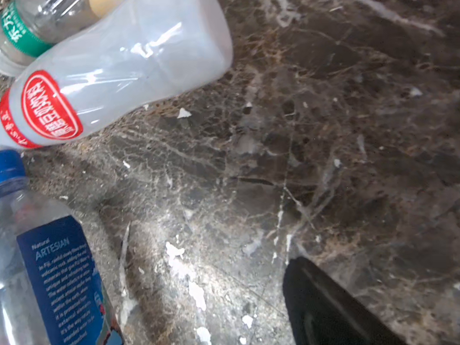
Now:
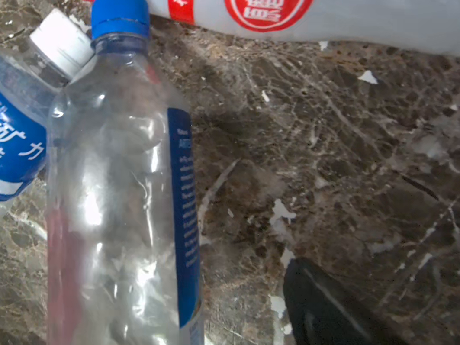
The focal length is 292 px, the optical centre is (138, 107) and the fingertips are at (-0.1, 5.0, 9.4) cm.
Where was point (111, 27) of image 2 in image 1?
out of view
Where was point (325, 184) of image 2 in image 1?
[192, 213]
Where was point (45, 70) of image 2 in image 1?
out of view
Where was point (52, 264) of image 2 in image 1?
out of view
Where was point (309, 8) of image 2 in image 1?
[78, 116]
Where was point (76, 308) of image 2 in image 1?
out of view
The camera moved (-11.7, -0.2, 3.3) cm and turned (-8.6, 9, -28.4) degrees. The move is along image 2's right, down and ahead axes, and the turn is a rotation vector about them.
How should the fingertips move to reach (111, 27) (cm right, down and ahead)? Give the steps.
Same point in image 1: out of view, so can't triangulate
Depth ~ 13.8 cm
Right of the camera ~ -1.3 cm
Down from the camera ~ -3.5 cm
From the fingertips = (right, down, depth) - fingertips = (-1.3, -3.5, 13.8) - (-0.1, 5.0, 9.4) = (-1.2, -8.5, 4.4) cm
Between the fingers? no
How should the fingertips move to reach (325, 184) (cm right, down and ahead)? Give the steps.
Same point in image 1: (192, 213)
Lens distortion: small
Corrected for the turn = (192, 213) rotated by (8.6, -9, 28.4) degrees = (102, 168)
Disparity in x = 102 - 325 = -223 px
Pixels from centre = 102 - 138 = -36 px
Depth = (focal length * move right - pixels from centre * move ahead) / disparity = (292 * (-11.7) - (-36) * 3.3) / (-223) = (-3416.4 - (-118.8)) / (-223) = -3297.6 / (-223) = 14.8 cm
Right of the camera ~ 9.5 cm
Down from the camera ~ 3.6 cm
From the fingertips = (right, down, depth) - fingertips = (9.5, 3.6, 14.8) - (-0.1, 5.0, 9.4) = (9.6, -1.4, 5.4) cm
Between the fingers? no
